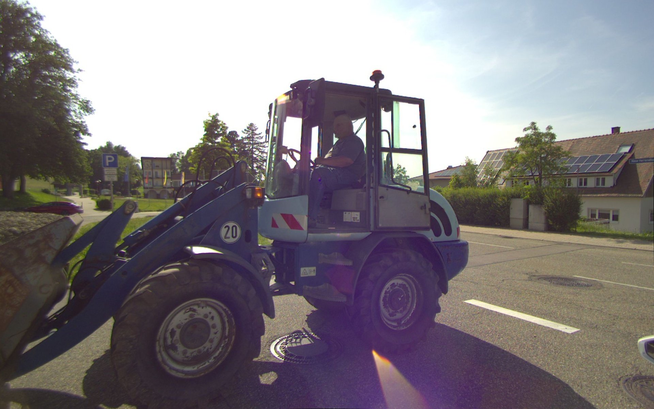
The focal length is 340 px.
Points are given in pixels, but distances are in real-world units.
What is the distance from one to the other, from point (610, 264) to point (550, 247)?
10.3ft

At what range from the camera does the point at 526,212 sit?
16870mm

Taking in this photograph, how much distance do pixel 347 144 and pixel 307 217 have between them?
3.66ft

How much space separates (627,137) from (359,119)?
43724 millimetres

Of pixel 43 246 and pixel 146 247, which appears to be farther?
pixel 146 247

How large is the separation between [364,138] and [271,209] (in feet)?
4.44

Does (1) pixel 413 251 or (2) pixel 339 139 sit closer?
(1) pixel 413 251

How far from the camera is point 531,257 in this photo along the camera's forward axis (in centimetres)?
907

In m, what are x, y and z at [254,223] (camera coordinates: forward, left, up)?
(3.22, 0.72, -0.15)

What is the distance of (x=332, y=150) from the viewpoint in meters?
4.60

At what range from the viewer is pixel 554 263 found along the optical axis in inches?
323

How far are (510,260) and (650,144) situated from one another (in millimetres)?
36260

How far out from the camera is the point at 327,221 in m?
3.94

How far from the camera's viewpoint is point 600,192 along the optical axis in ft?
108

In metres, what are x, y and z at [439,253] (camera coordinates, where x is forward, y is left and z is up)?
(3.82, -1.25, -0.51)

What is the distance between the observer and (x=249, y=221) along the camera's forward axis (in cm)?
322

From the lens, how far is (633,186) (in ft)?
102

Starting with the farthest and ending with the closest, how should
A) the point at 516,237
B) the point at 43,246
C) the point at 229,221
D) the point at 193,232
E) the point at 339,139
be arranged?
1. the point at 516,237
2. the point at 339,139
3. the point at 229,221
4. the point at 193,232
5. the point at 43,246

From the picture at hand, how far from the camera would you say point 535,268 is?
25.3 ft

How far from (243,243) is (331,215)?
1160 mm

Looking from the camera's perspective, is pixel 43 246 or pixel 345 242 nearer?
pixel 43 246

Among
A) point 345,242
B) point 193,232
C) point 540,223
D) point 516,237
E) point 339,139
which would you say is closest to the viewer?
point 193,232

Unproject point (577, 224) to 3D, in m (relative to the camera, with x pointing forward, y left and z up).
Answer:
(18.54, -13.71, -0.93)
